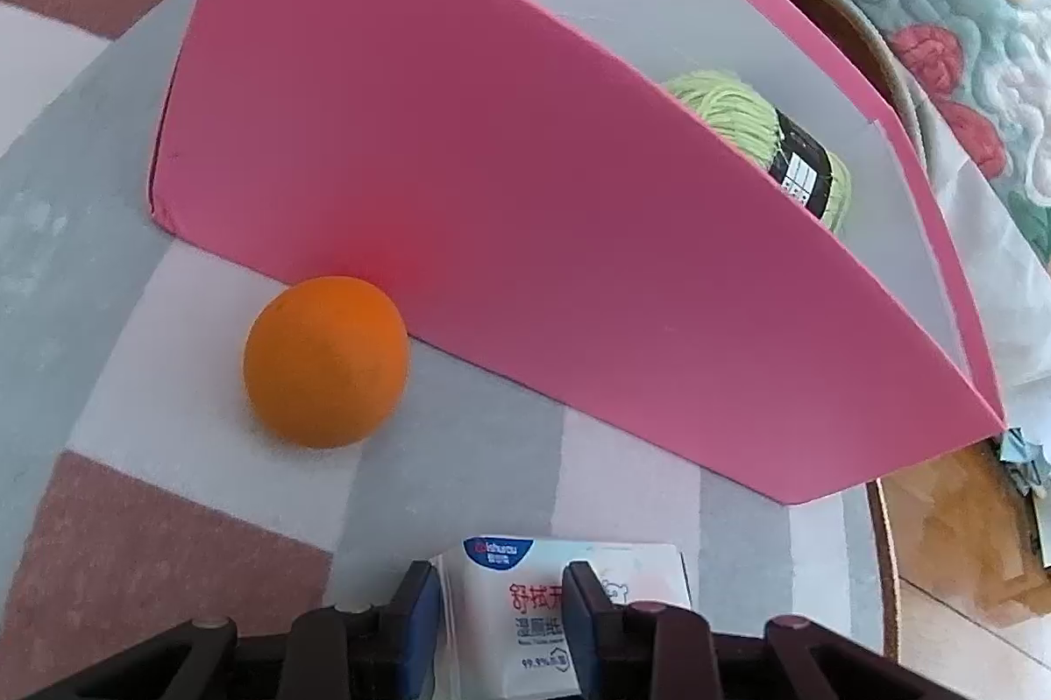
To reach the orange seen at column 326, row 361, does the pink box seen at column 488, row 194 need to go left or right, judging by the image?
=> left
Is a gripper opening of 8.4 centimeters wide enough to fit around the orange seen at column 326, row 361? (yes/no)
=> yes
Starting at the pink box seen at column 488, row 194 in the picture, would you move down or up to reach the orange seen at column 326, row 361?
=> down
